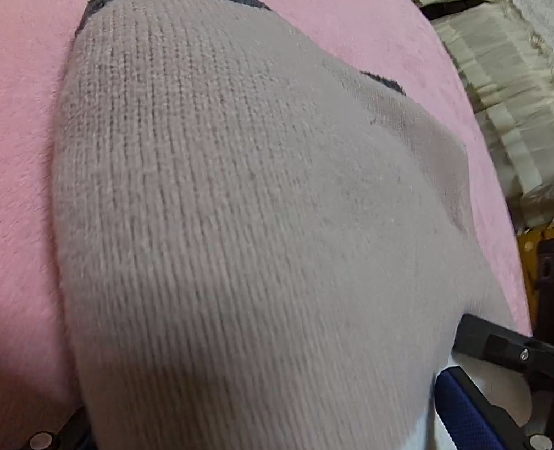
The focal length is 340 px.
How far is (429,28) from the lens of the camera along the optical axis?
21.21 inches

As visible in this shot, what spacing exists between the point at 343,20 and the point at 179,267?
0.32 m

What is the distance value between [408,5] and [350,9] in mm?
357

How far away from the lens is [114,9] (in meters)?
0.08

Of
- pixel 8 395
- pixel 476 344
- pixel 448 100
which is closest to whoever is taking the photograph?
pixel 8 395

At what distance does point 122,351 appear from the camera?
0.06m

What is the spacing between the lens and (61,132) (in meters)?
0.08

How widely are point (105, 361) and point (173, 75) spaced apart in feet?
0.24

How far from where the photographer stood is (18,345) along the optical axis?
6.9cm

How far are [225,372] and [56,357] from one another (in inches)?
2.10

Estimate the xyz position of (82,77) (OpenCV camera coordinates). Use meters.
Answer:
(-0.056, -0.045, 0.080)

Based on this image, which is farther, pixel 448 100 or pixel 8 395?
pixel 448 100

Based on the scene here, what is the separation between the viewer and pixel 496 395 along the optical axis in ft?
0.43

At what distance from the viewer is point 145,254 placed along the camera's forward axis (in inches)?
2.64

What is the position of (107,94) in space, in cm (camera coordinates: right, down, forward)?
(-4.4, -3.6, 7.8)

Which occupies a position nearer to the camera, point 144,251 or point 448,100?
point 144,251

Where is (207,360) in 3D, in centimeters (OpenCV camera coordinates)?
(-1.4, 2.7, 6.3)

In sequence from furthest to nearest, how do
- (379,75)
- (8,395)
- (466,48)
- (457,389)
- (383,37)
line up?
1. (466,48)
2. (383,37)
3. (379,75)
4. (457,389)
5. (8,395)

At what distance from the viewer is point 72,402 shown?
0.07 m

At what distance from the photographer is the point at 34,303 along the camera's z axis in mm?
76

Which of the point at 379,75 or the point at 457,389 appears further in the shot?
the point at 379,75

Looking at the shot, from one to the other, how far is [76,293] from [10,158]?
0.186ft

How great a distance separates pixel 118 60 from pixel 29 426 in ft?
0.34
